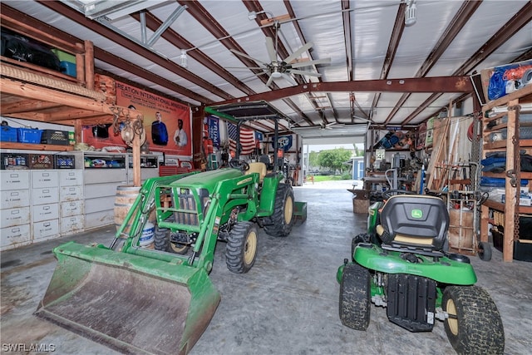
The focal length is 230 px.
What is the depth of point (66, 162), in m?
4.117
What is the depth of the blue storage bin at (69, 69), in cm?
382.2
